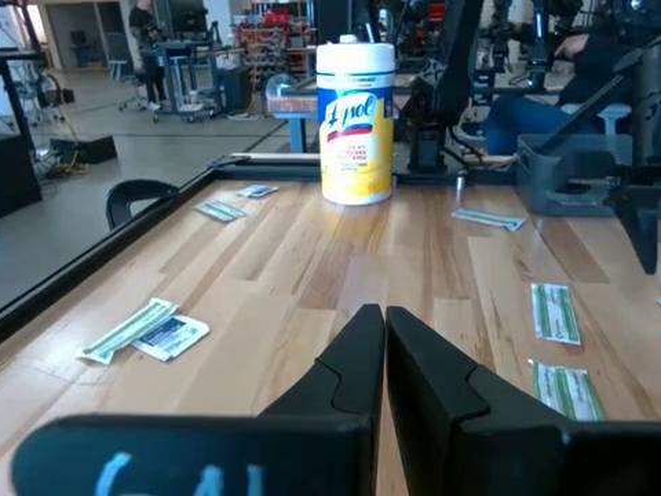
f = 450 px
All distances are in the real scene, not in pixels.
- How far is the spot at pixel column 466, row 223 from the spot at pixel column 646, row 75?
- 0.250 meters.
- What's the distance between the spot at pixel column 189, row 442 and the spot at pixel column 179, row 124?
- 4.939 meters.
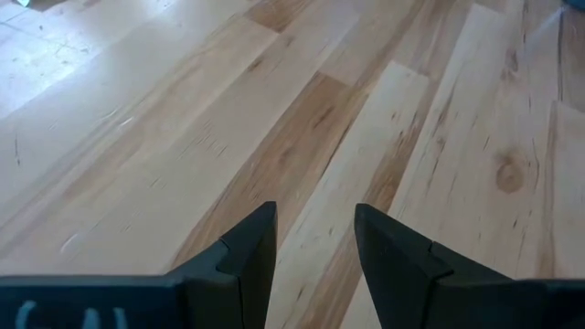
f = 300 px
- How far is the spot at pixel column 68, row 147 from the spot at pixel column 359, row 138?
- 0.178 meters.
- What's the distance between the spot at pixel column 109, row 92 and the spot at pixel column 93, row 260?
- 0.109 meters.
